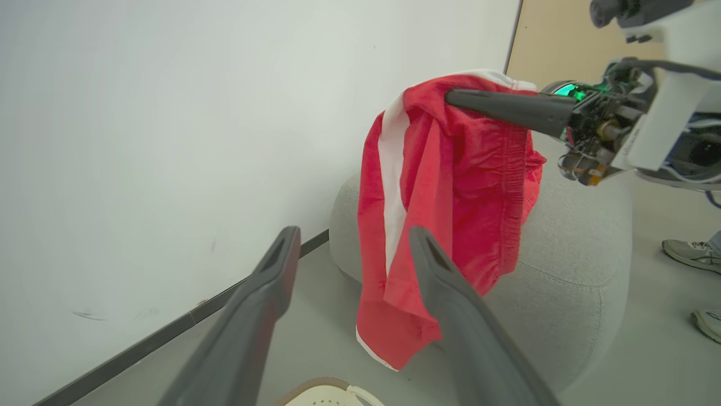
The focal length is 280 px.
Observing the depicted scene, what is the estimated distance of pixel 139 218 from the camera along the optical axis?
495 mm

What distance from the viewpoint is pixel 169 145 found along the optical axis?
1.616ft

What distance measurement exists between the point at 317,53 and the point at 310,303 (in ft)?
2.031

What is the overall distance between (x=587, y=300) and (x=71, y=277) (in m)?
0.790

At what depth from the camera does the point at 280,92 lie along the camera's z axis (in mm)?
622

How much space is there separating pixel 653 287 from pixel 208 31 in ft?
4.208

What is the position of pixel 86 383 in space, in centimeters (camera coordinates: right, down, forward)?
(-53.7, 36.7, 50.0)

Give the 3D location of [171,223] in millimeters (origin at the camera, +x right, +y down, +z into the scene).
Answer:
(-375, 55, 542)

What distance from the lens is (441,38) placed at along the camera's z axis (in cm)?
102.8

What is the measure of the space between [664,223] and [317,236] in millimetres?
1365

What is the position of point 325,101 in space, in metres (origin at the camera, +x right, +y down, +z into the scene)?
(-0.090, -0.248, 0.723)

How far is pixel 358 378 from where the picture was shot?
1.796ft

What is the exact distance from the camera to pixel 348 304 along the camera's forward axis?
70.6 centimetres

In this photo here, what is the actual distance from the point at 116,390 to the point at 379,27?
1.048 metres

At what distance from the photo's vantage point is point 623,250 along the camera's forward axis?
0.418 m

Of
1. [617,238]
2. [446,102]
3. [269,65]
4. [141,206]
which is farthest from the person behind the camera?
[269,65]

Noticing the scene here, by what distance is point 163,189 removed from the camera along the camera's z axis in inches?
20.05

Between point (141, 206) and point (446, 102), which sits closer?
point (446, 102)

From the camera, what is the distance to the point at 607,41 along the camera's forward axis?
1.250m

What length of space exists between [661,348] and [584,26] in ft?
4.650

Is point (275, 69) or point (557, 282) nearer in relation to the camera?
point (557, 282)

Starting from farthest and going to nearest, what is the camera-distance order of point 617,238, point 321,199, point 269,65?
point 321,199 > point 269,65 > point 617,238

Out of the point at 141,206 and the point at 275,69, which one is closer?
the point at 141,206
